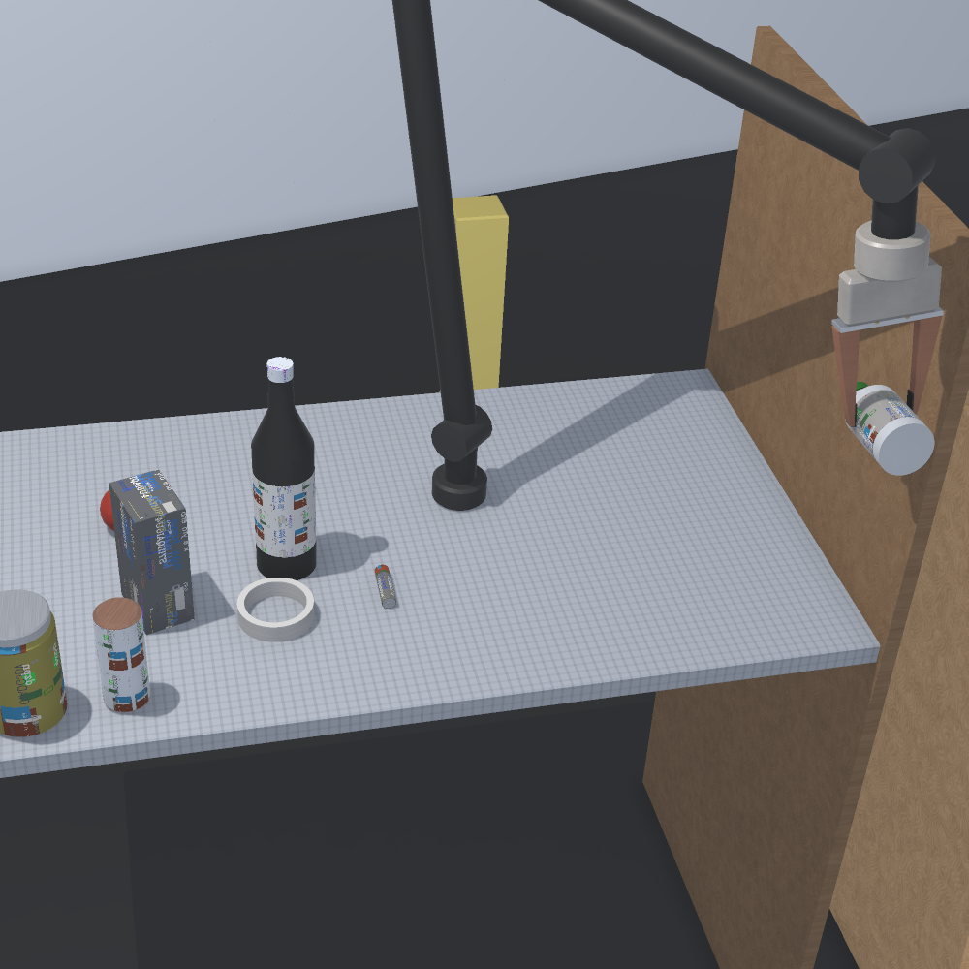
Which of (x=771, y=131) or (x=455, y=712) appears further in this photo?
(x=771, y=131)

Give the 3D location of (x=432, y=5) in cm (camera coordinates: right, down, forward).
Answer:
(-14.5, -133.9, 453.8)

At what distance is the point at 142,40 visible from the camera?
422.2 centimetres

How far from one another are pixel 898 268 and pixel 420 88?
1.973 feet

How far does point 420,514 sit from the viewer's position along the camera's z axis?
2170 millimetres

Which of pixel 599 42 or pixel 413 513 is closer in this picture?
pixel 413 513

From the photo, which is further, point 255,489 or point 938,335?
point 255,489

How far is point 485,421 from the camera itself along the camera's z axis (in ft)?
7.02

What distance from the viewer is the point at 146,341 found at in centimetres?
421.7

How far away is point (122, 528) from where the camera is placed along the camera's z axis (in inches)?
75.25

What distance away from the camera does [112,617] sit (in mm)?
1777

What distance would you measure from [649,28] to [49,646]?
3.002ft

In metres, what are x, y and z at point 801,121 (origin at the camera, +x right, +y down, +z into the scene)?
(0.317, -0.363, 1.625)

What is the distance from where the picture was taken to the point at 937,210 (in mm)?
1766

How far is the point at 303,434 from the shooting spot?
194.4 cm

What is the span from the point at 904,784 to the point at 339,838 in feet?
3.32

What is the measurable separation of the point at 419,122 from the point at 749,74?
0.43 m
